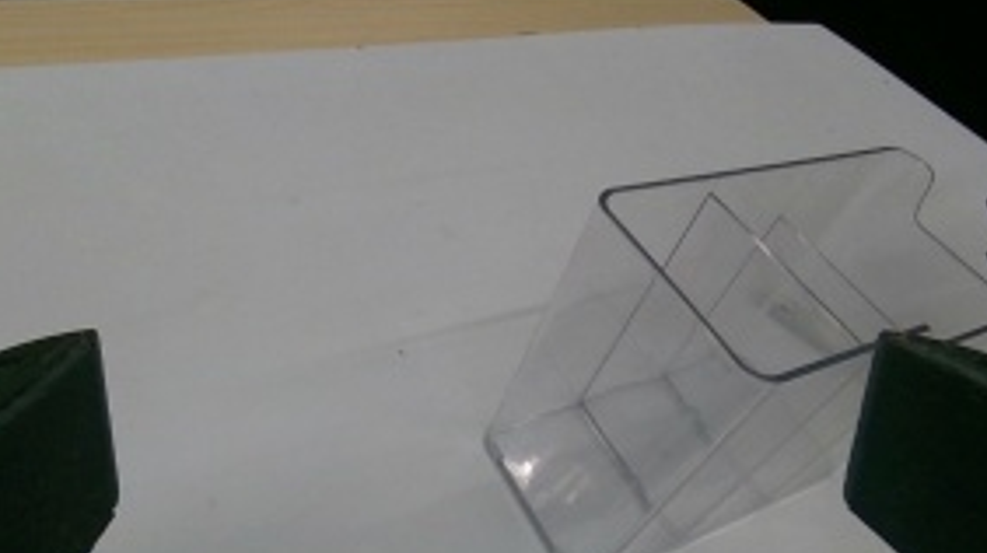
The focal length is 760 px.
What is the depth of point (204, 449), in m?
0.23
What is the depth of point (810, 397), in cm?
17.0
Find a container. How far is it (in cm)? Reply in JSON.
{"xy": [673, 418], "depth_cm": 17.5}
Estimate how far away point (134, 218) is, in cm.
28.4
